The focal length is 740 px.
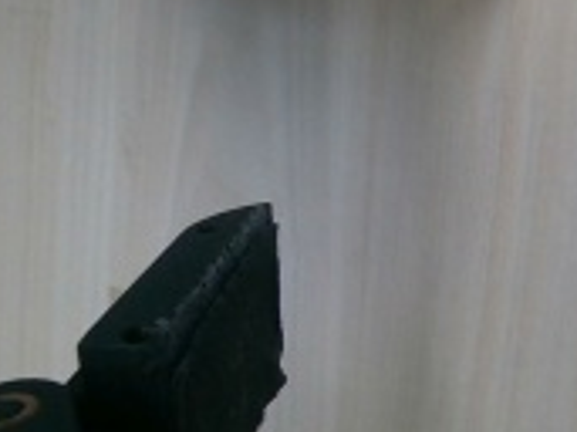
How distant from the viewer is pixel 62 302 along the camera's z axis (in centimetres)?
32.3

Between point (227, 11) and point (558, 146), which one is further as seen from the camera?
point (227, 11)

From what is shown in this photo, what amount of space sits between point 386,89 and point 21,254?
6.47 inches

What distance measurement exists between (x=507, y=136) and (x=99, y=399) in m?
0.207

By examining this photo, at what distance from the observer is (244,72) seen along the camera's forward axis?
0.281 m

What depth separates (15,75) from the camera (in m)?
0.314

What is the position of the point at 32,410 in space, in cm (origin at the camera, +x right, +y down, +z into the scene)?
(-2.2, 1.7, 7.3)

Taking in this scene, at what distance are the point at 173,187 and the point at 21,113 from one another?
68mm

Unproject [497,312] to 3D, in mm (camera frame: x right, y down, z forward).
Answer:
(77, 36, 263)

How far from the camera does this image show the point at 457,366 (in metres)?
0.272

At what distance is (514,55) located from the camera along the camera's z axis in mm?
247

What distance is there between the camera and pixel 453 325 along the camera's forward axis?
27.0cm

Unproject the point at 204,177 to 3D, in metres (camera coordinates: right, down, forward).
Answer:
(-0.030, -0.015, 0.293)

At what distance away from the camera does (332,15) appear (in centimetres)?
26.7

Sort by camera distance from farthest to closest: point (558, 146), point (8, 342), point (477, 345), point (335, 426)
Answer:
point (8, 342)
point (335, 426)
point (477, 345)
point (558, 146)

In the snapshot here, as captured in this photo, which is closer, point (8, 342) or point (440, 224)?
point (440, 224)

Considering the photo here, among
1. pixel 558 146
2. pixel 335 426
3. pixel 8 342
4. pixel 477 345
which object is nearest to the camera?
pixel 558 146

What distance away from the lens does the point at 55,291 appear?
1.060ft

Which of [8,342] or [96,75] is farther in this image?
[8,342]

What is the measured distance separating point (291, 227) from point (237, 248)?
194 millimetres

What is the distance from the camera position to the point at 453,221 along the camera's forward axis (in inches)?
10.37

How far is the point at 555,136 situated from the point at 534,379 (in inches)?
3.58
